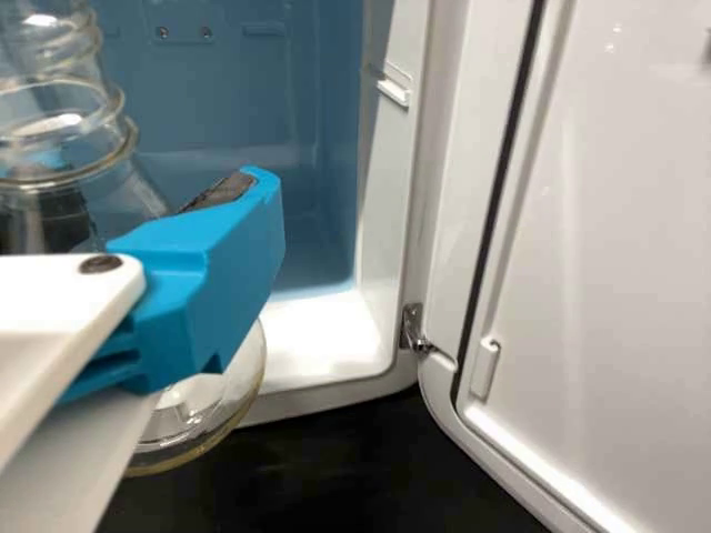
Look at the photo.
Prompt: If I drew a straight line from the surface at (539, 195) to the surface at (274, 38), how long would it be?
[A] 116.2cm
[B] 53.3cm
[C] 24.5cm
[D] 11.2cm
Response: C

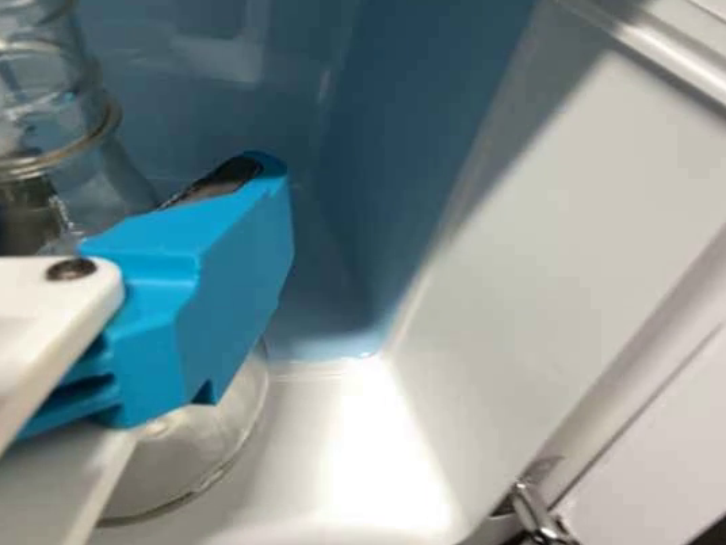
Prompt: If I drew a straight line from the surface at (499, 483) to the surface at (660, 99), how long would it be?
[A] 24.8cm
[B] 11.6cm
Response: B

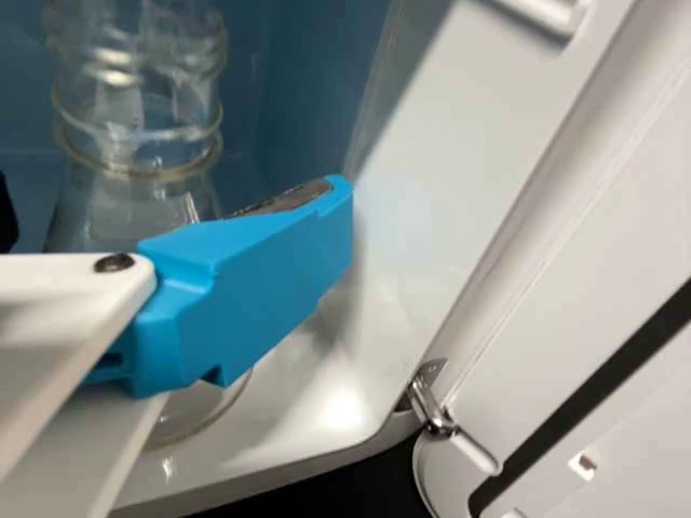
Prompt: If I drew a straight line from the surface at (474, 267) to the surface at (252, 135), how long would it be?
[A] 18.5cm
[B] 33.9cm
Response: A

